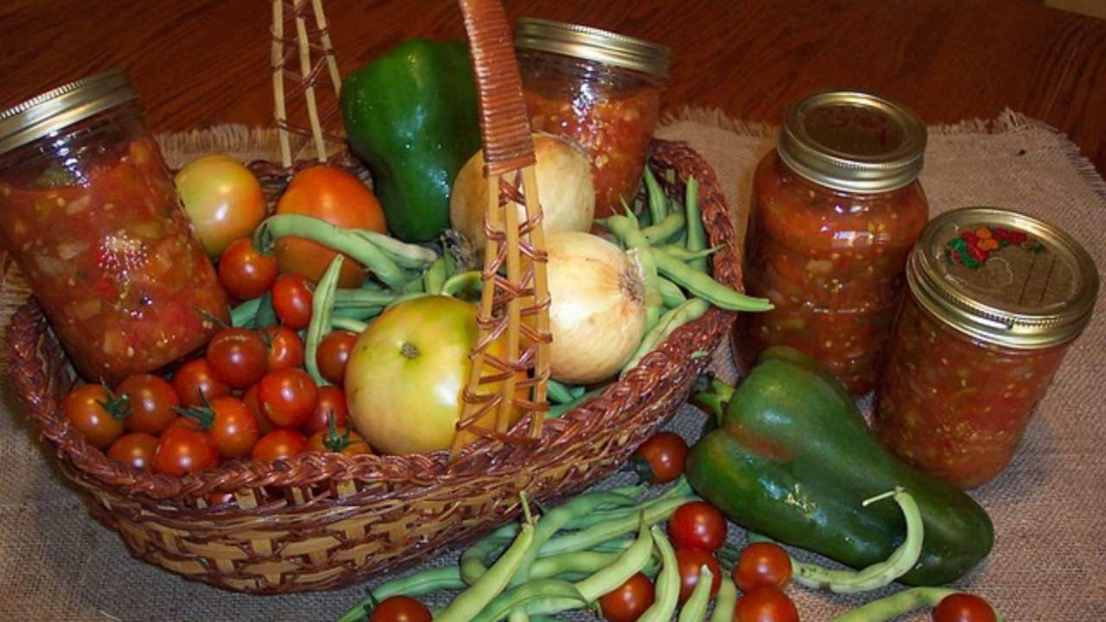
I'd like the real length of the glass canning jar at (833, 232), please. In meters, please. About 0.126 m, I think.
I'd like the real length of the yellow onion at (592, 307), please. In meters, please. About 0.064 m, I think.
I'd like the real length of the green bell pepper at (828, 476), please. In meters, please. About 0.146 m, I think.
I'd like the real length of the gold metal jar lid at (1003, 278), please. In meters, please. About 0.085 m, I think.
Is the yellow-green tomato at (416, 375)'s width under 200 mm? Yes
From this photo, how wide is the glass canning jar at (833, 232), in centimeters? Maybe 7.9 cm.
